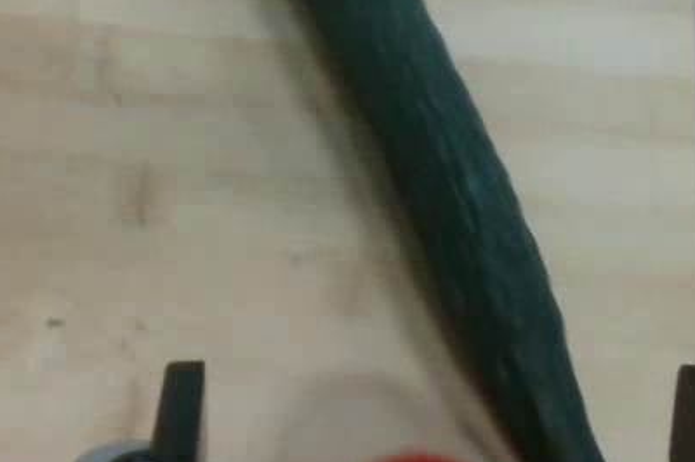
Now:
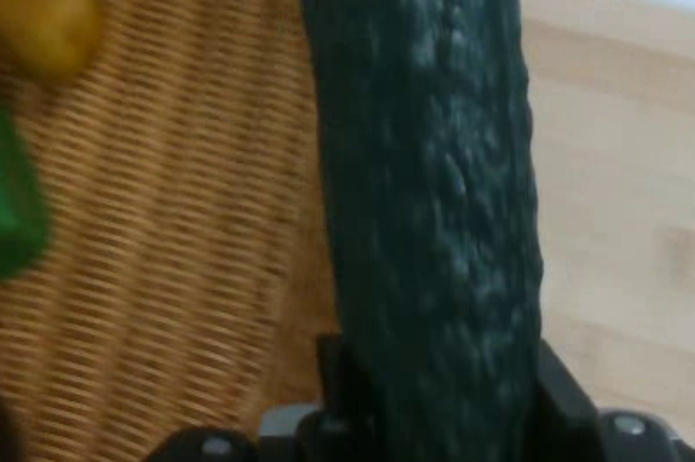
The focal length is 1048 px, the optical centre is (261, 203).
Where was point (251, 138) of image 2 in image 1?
out of view
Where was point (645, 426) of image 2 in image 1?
on the gripper
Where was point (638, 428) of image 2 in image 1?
on the gripper
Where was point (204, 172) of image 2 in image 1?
out of view
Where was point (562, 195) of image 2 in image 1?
out of view
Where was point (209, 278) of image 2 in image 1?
out of view
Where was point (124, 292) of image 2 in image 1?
out of view
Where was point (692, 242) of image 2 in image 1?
out of view
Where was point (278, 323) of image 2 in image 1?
out of view
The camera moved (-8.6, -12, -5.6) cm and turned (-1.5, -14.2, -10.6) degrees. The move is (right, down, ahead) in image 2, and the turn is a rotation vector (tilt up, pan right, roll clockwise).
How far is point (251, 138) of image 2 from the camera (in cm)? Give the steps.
Match in image 1: out of view, so can't triangulate
Depth ≈ 44.8 cm
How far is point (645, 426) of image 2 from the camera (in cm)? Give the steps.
Match in image 1: it moves with the camera, so can't triangulate
Depth ≈ 13.5 cm
